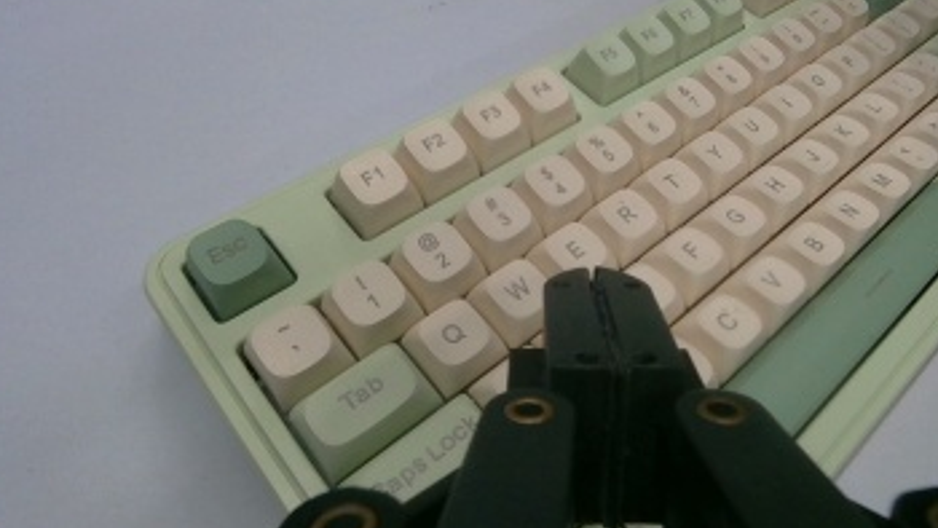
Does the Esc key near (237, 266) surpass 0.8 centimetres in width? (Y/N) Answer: Y
